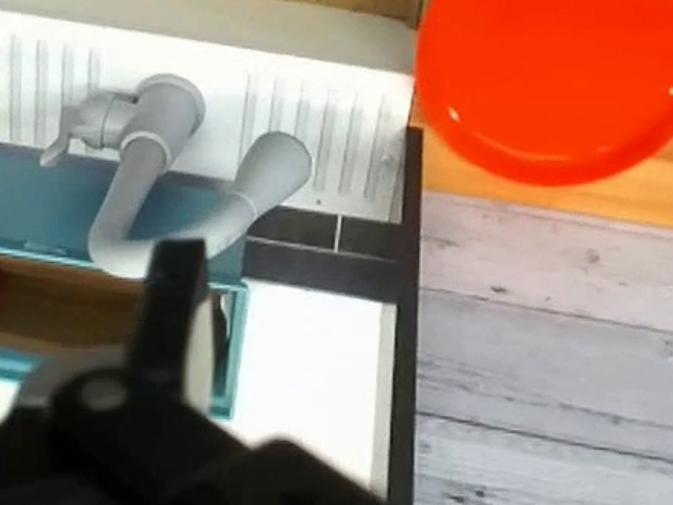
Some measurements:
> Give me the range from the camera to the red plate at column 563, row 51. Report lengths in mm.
about 703 mm
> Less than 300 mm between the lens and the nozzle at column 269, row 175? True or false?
false
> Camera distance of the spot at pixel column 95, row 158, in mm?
about 787 mm
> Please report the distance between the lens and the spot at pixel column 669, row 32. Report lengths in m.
about 0.677 m
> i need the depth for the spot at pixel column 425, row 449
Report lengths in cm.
about 57.1 cm
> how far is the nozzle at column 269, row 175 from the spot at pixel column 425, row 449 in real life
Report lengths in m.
about 0.222 m
